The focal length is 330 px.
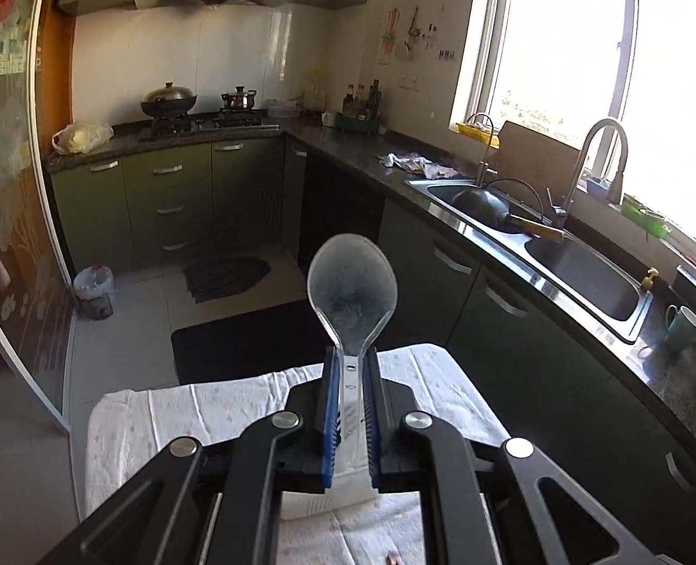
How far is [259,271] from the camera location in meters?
1.853

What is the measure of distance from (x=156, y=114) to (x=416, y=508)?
6.128 feet

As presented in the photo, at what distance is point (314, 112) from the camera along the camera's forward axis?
2016 millimetres

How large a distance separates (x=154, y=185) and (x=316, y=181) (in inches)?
32.38

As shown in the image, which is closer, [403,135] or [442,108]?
[442,108]

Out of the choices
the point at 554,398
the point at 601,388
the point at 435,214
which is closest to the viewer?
the point at 601,388

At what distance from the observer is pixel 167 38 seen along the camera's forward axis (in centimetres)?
130.4

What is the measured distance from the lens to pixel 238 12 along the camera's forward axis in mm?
1417

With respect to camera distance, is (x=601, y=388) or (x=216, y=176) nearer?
(x=601, y=388)

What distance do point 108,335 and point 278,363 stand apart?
0.897 meters

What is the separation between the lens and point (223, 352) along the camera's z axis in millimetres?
1343

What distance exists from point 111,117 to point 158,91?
1.604ft

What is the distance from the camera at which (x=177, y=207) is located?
59.39 inches

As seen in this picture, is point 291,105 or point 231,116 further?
point 291,105

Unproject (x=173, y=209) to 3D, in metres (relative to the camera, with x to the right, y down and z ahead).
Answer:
(-0.912, -0.379, 1.501)

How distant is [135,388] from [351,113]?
1.750 metres

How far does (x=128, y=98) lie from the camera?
4.581 feet

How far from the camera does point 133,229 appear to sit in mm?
1429

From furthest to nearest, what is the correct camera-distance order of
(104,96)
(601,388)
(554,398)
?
(104,96) > (554,398) > (601,388)

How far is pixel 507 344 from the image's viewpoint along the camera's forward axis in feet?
2.291

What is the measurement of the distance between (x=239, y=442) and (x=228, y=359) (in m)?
1.373

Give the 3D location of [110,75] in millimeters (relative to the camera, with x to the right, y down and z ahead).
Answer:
(-1409, -1220, 1238)

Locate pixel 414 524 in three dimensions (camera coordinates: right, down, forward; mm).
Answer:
(77, 284, 299)
